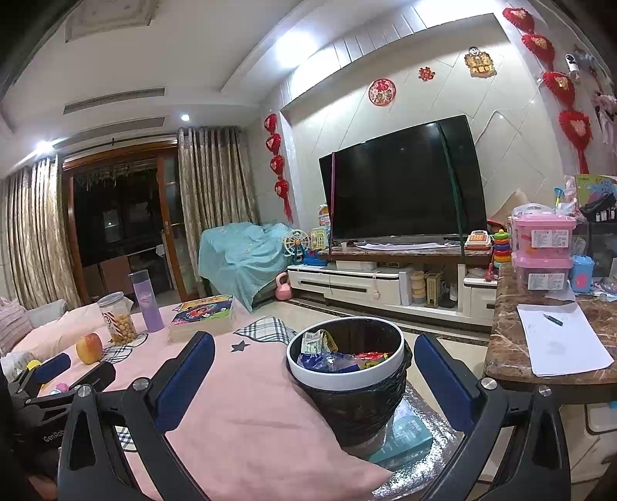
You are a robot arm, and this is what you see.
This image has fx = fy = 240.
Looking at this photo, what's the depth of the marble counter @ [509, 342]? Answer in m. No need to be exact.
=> 0.3 m
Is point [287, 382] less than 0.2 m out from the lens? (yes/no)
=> No
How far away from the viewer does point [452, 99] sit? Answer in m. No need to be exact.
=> 1.1 m
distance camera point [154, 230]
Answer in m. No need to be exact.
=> 3.1 m
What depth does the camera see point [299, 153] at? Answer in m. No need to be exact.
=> 2.3 m
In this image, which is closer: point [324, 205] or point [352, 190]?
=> Point [352, 190]
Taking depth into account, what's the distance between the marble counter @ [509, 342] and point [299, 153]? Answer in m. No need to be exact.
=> 2.4 m
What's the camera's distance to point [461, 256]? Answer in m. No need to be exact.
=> 1.1 m
